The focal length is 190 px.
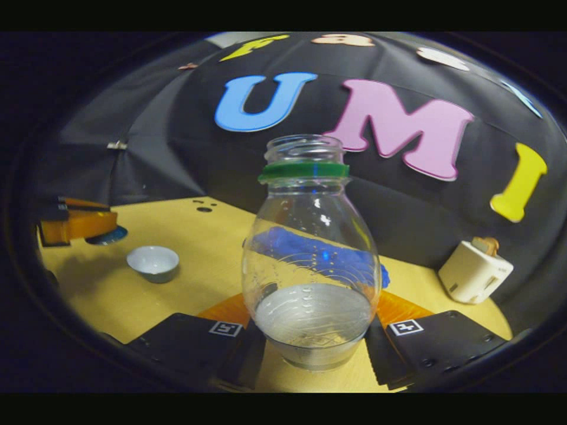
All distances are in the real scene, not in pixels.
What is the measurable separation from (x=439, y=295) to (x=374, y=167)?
0.453 metres

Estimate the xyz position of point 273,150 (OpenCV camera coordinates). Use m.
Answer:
(-0.005, -0.031, 0.080)

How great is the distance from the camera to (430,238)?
438 mm

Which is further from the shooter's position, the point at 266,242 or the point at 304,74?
the point at 304,74

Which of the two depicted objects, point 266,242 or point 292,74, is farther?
point 292,74

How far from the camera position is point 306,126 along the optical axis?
0.483 m

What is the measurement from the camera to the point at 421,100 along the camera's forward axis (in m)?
0.341

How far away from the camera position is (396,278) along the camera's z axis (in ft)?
1.369

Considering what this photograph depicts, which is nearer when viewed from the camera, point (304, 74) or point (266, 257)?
point (266, 257)

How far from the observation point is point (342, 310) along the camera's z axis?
0.068 metres

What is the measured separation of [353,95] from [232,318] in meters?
0.594

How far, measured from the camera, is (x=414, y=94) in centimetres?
34.5

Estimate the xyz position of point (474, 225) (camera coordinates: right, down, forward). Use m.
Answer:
(0.573, 0.040, 0.349)

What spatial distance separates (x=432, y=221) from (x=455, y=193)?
12.1 cm

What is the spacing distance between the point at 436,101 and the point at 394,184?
1.129ft

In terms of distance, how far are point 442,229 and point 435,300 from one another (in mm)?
242

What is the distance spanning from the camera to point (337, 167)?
0.072m

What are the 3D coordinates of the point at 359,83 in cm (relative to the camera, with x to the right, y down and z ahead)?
(20.2, -43.6, 39.6)

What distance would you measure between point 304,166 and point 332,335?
3.47 inches

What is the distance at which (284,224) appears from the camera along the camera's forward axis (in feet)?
0.242

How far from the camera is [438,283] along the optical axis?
0.397 meters
